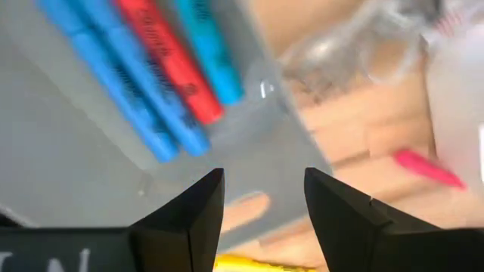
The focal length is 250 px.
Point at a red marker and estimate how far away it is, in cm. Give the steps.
Pixel: (152, 29)
Endpoints: (158, 65), (184, 48)
Apparent size = sqrt((184 - 158)^2 + (65 - 48)^2) = 31 px
Real size ≈ 1.8 cm
Depth = focal length * real size / apparent size = 250 * 1.8 / 31 = 14.5 cm
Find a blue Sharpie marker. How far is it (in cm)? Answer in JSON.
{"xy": [156, 88], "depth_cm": 15.0}
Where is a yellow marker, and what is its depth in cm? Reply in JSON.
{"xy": [229, 260], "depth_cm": 26.5}
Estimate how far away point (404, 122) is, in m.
0.195
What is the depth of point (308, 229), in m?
0.252
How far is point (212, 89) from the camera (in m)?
0.157
